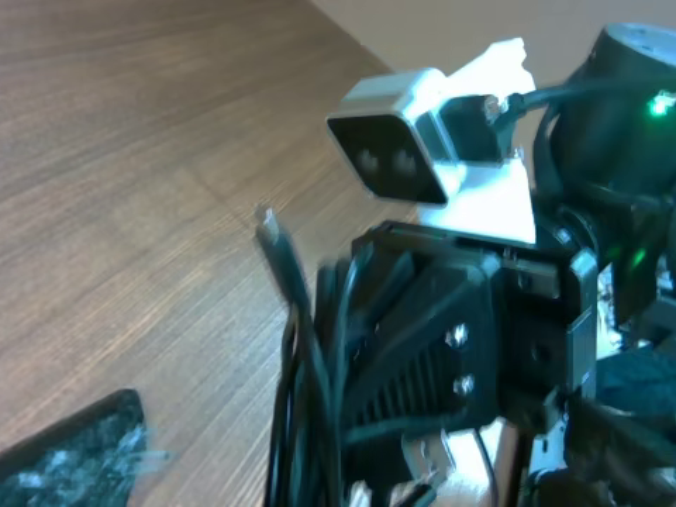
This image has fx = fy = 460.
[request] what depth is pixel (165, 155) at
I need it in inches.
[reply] about 18.3 inches
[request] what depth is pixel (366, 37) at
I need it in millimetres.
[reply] about 792 millimetres
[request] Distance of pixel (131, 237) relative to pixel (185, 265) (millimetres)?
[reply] about 50 millimetres
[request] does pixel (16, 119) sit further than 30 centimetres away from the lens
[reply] yes
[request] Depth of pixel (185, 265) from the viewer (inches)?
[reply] about 16.0 inches
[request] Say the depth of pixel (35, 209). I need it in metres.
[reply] about 0.374 metres
